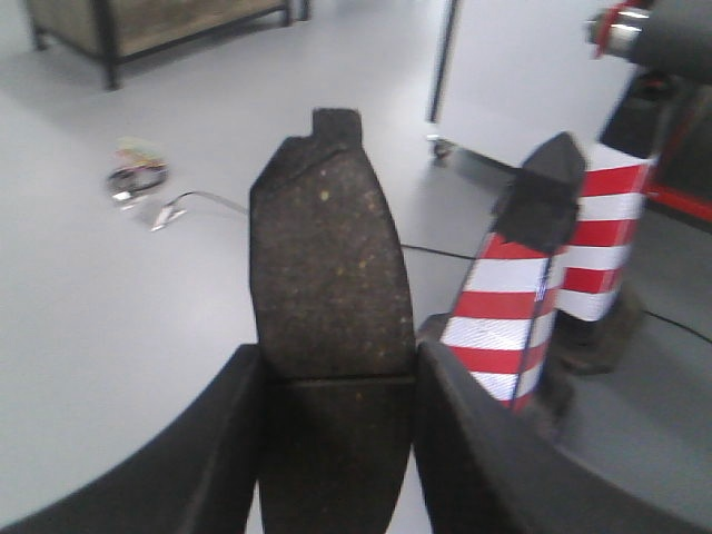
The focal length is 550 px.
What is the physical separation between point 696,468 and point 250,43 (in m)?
2.563

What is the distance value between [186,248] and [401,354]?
159.5cm

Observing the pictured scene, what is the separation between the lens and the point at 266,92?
243.6 cm

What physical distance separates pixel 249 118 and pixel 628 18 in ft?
5.122

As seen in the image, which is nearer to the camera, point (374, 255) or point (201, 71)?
point (374, 255)

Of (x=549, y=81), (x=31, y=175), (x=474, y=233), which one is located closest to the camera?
(x=549, y=81)

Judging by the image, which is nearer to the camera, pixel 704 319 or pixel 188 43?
pixel 704 319

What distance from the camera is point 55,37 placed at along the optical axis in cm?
250.2

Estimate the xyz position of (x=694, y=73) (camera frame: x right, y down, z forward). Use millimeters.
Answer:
(600, -287, 935)

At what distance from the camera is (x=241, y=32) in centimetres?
294.2

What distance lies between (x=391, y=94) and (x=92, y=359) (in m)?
1.695

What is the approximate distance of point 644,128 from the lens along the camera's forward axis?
107.6 centimetres

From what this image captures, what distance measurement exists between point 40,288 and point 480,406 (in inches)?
64.69

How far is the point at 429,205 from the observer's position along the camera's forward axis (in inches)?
72.89

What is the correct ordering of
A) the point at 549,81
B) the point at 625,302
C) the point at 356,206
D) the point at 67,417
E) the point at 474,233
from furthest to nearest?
the point at 474,233, the point at 549,81, the point at 625,302, the point at 67,417, the point at 356,206

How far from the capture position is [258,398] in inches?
4.52

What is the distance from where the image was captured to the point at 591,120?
1.596 metres

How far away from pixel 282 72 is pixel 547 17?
1385mm

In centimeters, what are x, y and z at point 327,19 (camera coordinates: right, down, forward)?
(-8.2, -127.2, 313.0)

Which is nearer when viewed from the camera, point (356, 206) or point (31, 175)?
point (356, 206)

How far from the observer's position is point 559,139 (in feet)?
2.858

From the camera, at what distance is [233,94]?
241.5cm

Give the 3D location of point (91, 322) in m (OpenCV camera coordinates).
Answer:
(-0.645, 0.205, 1.421)
